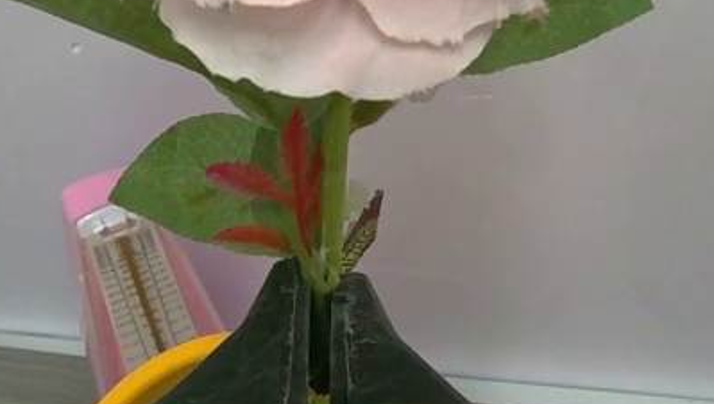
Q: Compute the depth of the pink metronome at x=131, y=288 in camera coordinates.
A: 36.6 centimetres
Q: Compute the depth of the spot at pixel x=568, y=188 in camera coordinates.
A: 39.8 centimetres
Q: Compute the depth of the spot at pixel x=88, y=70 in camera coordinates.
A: 38.3 centimetres
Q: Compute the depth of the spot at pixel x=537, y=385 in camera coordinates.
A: 51.0 centimetres
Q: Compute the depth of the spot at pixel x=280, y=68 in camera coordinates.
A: 9.1 centimetres
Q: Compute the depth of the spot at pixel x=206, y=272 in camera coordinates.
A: 43.7 centimetres
